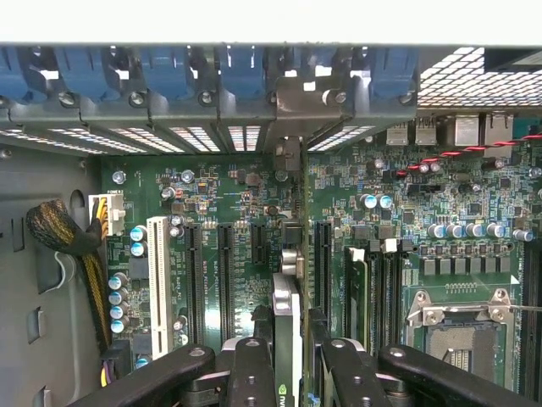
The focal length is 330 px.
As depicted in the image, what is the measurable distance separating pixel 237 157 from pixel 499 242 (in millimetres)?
186

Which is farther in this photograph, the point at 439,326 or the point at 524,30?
the point at 439,326

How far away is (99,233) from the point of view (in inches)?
6.59

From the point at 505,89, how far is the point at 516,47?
0.104 meters

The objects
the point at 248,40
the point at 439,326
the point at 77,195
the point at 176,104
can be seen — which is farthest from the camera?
the point at 439,326

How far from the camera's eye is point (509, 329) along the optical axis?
0.228 meters

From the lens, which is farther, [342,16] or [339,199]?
[339,199]

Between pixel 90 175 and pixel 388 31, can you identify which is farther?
pixel 90 175

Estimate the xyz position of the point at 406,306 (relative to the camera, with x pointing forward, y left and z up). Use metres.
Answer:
(0.223, -0.092, -0.067)

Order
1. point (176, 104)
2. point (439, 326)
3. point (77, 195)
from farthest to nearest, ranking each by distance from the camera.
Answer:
point (439, 326)
point (77, 195)
point (176, 104)

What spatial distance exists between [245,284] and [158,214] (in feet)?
0.233

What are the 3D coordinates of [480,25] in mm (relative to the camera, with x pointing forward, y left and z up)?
(63, -40, 35)

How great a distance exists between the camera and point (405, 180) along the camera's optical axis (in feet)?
0.718

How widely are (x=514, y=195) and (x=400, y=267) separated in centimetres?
9.3

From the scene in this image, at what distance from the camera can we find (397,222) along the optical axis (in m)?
0.220

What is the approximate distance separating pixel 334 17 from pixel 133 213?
183mm

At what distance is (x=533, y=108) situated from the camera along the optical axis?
7.16 inches

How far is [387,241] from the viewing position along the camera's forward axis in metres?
0.203

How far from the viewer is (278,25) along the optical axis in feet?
0.198

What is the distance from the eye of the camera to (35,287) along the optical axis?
6.03 inches

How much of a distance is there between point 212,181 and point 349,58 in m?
0.131

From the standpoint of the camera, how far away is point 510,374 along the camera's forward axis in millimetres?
231

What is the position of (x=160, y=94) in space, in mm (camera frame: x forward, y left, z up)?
(99, 33, 34)
